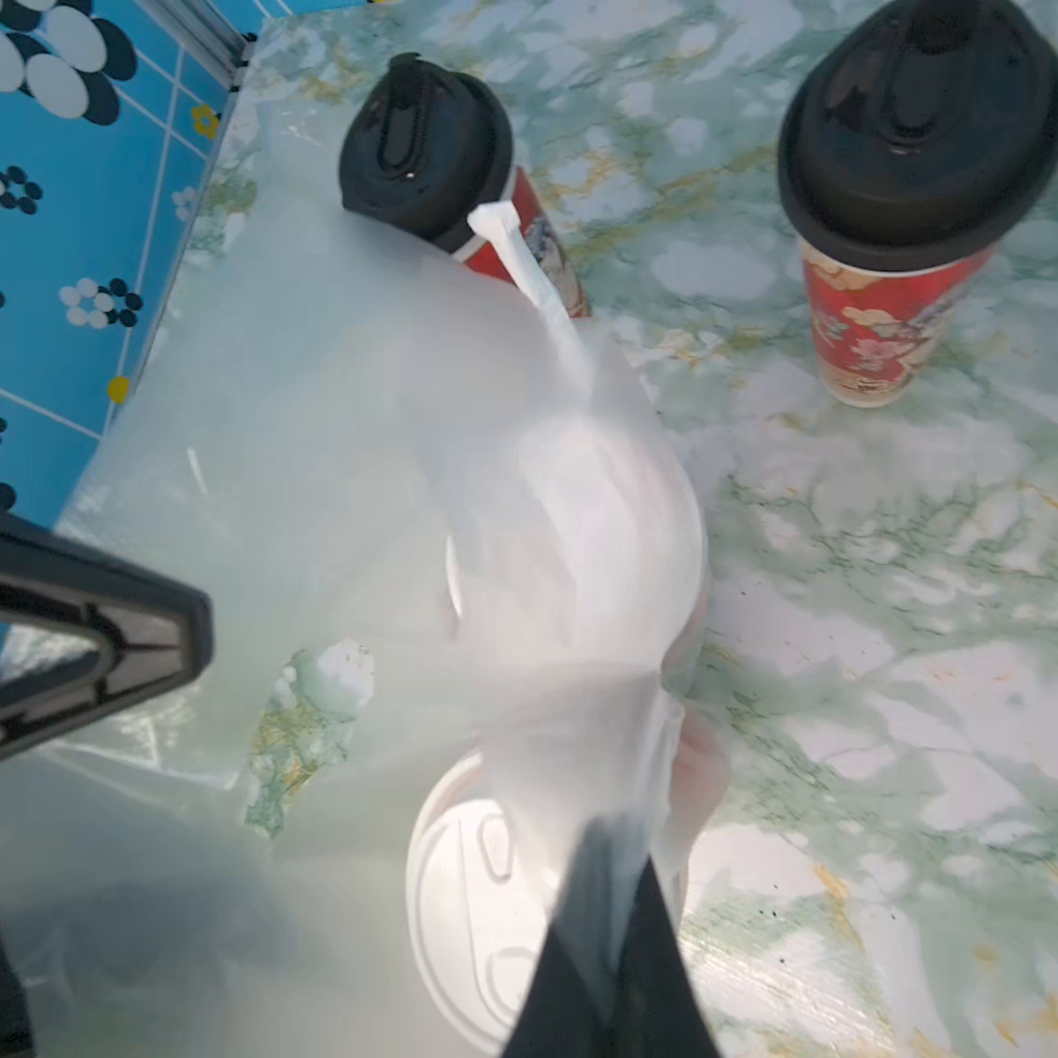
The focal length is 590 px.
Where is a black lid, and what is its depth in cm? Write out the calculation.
Position in the image: (927, 126)
Edges: (838, 47), (1011, 226)
Size in pixels = sqrt((1011 - 838)**2 + (226 - 47)**2) = 249 px
Actual size ~ 8.1 cm
Distance = focal length * actual size / size in pixels = 590 * 8.1 / 249 = 19.2 cm
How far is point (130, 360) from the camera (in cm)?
62.2
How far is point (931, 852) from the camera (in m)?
0.298
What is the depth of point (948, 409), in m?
0.333
